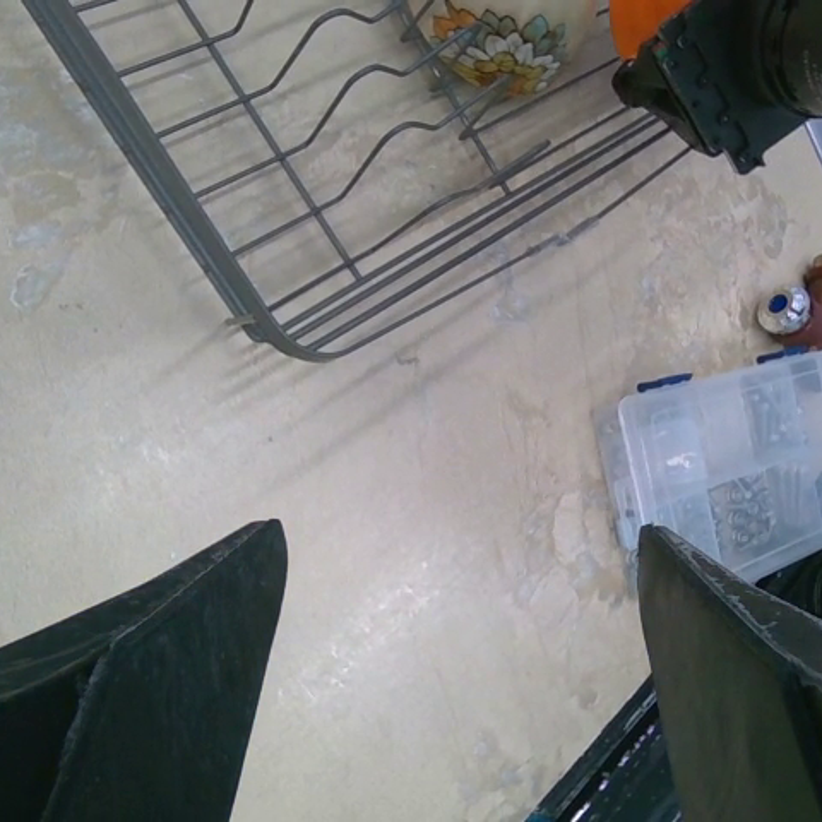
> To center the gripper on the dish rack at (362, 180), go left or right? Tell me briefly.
Relative to the end effector, the dish rack at (362, 180) falls on the left.
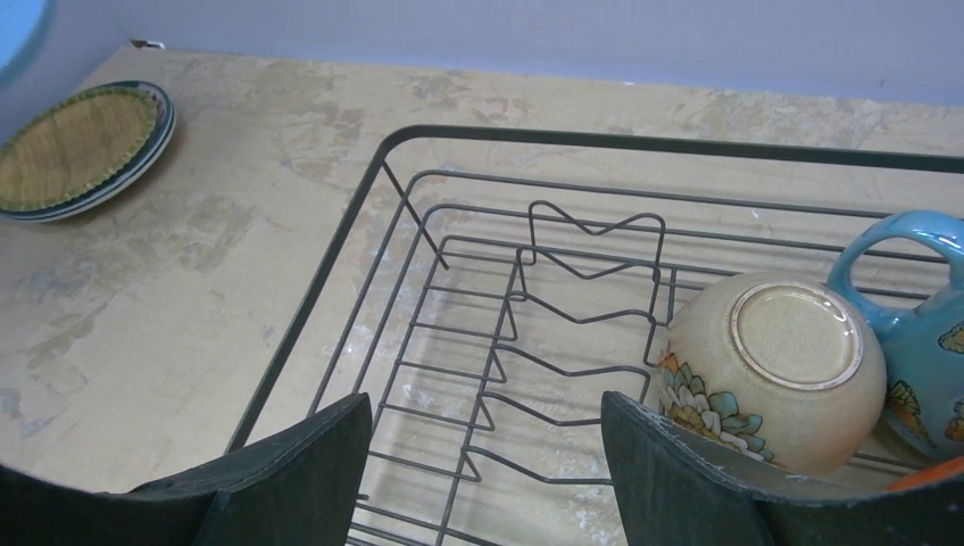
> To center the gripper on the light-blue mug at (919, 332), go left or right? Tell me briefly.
Relative to the end effector, the light-blue mug at (919, 332) falls on the right.
